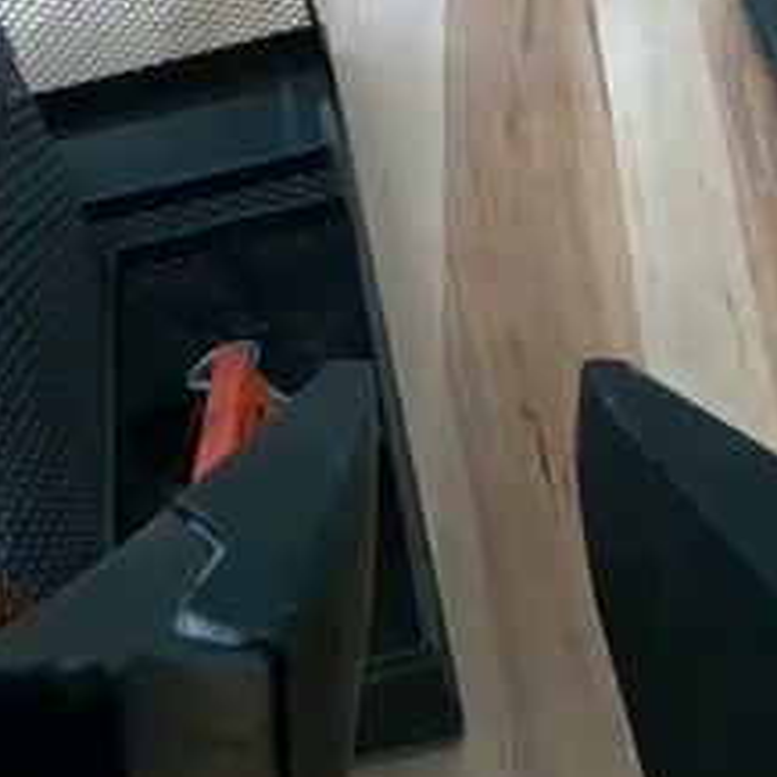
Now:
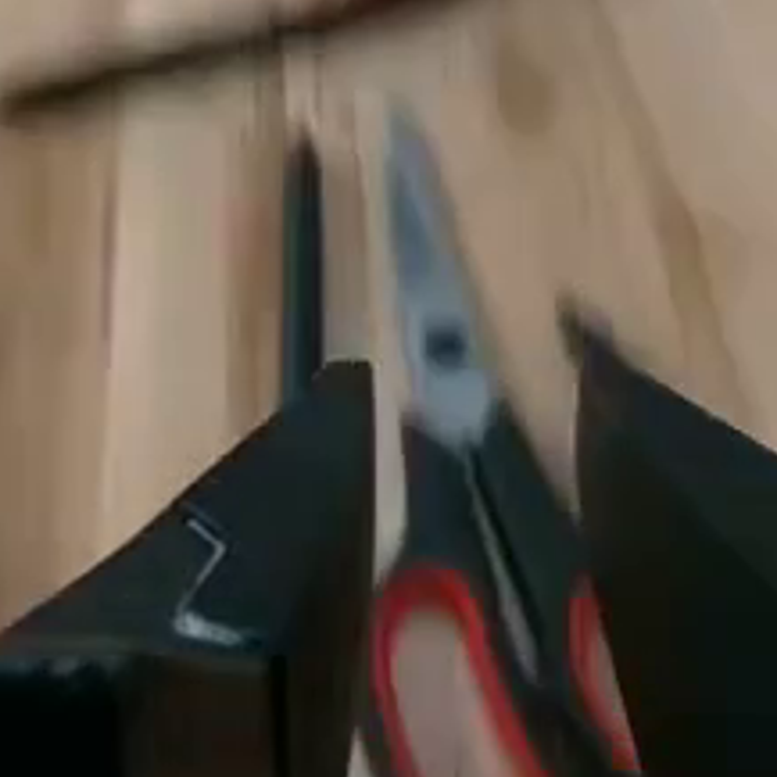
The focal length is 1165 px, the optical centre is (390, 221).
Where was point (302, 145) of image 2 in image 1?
out of view
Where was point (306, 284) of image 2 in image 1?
out of view
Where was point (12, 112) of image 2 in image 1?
out of view
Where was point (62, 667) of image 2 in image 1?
on the gripper
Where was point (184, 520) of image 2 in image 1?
on the gripper
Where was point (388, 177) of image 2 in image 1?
out of view
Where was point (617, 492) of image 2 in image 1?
on the gripper
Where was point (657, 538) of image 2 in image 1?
on the gripper
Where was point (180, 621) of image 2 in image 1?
on the gripper
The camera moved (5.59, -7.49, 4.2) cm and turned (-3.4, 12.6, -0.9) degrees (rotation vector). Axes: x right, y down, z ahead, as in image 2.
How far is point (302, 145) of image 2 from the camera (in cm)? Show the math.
Same point in image 1: out of view, so can't triangulate
Estimated depth ≈ 30.5 cm
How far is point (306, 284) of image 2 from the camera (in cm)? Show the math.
Same point in image 1: out of view, so can't triangulate
Estimated depth ≈ 27.4 cm
